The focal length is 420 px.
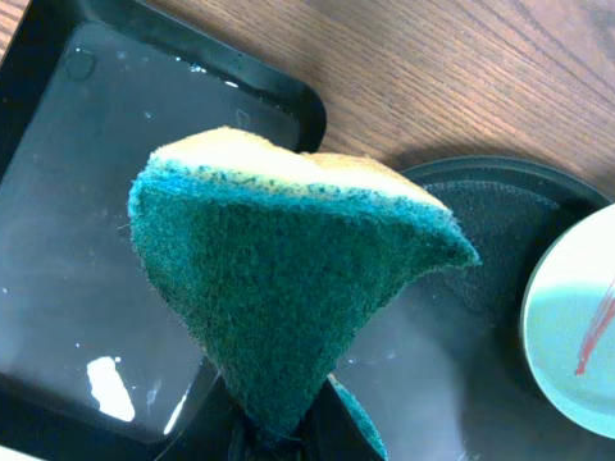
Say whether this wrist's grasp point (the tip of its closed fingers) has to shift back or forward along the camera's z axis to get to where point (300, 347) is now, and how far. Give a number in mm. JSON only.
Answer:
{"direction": "back", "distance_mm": 25}

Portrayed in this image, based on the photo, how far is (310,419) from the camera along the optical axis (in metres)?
0.072

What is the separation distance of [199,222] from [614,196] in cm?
40.0

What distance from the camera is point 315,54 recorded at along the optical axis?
301 millimetres

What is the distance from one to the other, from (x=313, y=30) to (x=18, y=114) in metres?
0.206

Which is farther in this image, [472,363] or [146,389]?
[472,363]

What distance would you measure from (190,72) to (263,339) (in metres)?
0.258

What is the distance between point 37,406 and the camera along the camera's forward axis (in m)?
0.260

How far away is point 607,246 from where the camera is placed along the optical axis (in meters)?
0.336

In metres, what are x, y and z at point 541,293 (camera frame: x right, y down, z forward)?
(0.176, 0.048, 0.329)

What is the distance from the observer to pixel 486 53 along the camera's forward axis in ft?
1.089

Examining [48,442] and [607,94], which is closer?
[48,442]

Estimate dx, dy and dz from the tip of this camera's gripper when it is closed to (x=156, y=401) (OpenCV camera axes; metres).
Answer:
(-0.096, 0.085, 0.185)

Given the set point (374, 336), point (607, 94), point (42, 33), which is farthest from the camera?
point (607, 94)

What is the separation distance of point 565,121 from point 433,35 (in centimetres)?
12.9

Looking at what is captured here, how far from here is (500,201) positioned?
33.3 cm

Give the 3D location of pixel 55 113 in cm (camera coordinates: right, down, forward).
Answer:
(-16.7, -7.8, 26.1)

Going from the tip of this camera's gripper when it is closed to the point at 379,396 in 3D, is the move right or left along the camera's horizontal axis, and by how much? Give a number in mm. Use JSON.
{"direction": "right", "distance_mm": 62}

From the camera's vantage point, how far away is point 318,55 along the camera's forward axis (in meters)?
0.302

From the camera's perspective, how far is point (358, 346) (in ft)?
1.014

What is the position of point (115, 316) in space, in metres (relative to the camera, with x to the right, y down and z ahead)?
(-0.130, 0.059, 0.272)

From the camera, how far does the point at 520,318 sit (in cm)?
33.8

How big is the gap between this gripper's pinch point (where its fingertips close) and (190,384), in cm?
21.6

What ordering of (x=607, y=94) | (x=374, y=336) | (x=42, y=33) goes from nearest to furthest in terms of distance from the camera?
(x=42, y=33), (x=374, y=336), (x=607, y=94)

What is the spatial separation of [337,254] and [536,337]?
12.78 inches

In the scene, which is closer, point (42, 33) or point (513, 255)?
point (42, 33)
